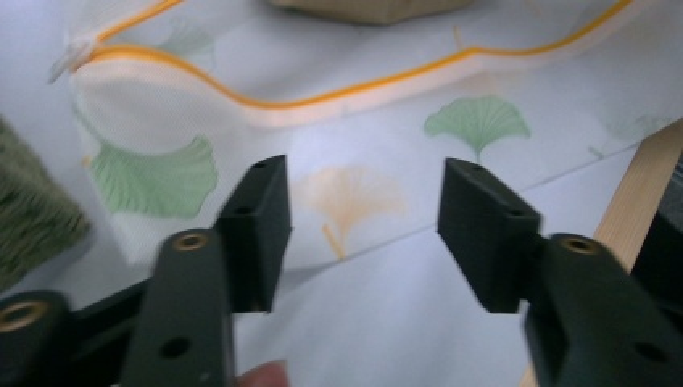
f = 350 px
So which is further, the spot at pixel (382, 39) or the spot at pixel (406, 202)? Answer: spot at pixel (382, 39)
Where along the depth axis is the spot at pixel (266, 292), counting from the camera? Measure in meters. Number only. Answer: 0.083
For this photo, is the spot at pixel (260, 76) or the spot at pixel (115, 210) closer to the camera? Answer: spot at pixel (115, 210)
